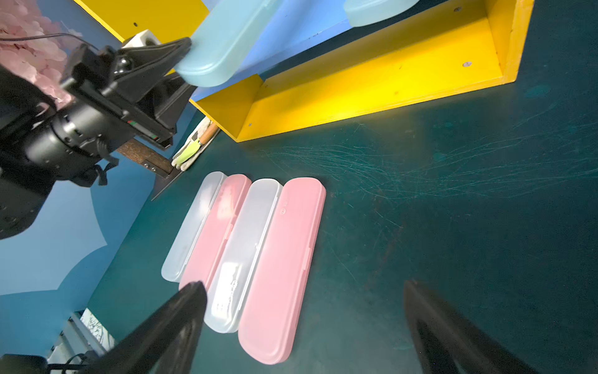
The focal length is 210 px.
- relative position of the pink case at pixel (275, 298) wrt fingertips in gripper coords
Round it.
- 4 centimeters to the left, 16 centimeters down and 11 centimeters forward
